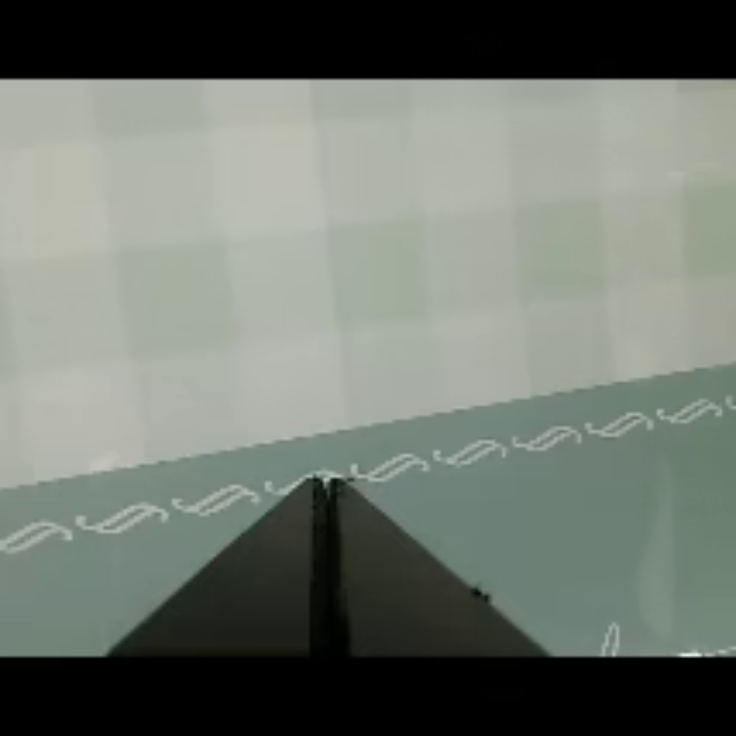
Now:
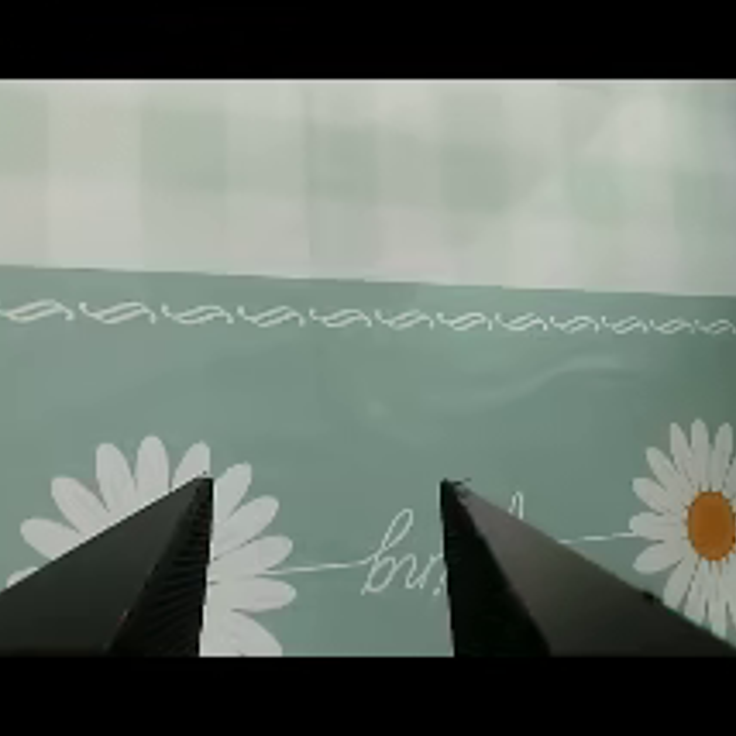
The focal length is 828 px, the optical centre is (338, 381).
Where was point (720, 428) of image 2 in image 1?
out of view
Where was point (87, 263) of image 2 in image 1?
[85, 470]
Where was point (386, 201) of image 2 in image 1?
[444, 310]
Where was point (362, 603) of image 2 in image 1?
out of view
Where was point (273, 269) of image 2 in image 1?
[306, 429]
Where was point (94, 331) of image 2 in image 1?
[104, 546]
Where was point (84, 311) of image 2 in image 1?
[89, 525]
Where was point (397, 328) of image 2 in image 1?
[462, 466]
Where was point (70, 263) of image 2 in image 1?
[65, 474]
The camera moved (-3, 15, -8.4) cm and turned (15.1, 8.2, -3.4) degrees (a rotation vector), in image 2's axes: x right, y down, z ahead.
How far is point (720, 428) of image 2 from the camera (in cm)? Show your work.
In image 1: out of view, so can't triangulate
Estimated depth ≈ 48.2 cm
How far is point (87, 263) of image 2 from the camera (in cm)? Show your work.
In image 1: (85, 470)
Lens distortion: small
With the camera's turn undone = (85, 470) rotated by (-15.1, -8.2, 3.4) degrees = (-87, 694)
Parallax in y = 694 − 263 = 431 px
Pixels from centre = 694 − 381 = 313 px
Depth = (focal length × move down − pixels from centre × move ahead) ÷ parallax = (828 × 15 − 313 × (-8.4)) ÷ 431 = (12420 − (-2629.2)) ÷ 431 = 15049.2 ÷ 431 = 34.9 cm
